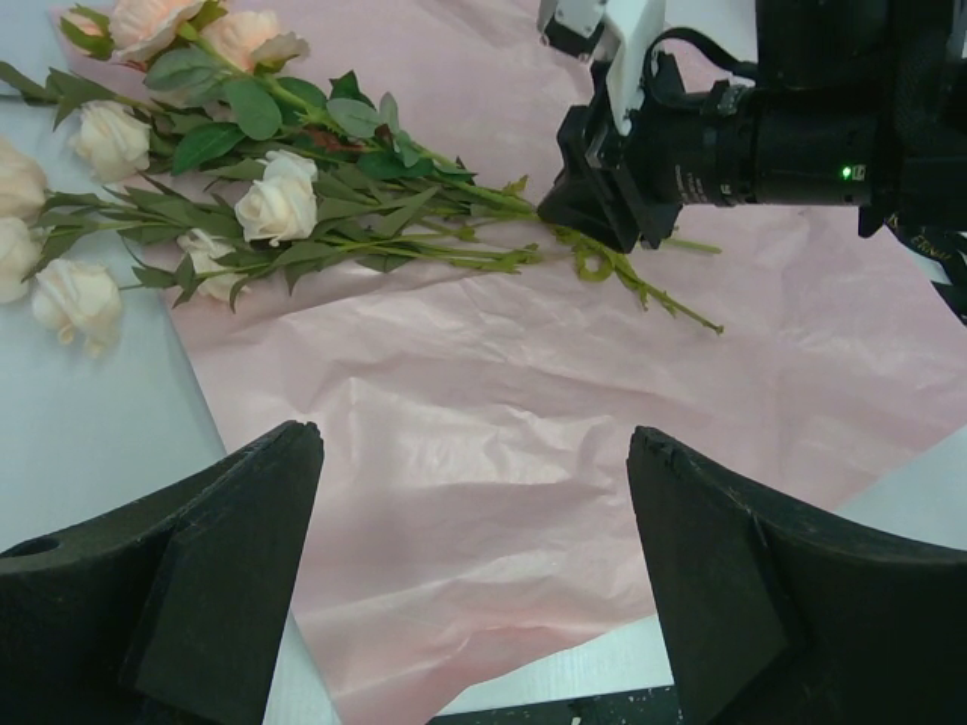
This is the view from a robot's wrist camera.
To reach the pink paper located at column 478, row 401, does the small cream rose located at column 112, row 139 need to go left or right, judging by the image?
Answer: Right
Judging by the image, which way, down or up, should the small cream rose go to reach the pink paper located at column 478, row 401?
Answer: Down
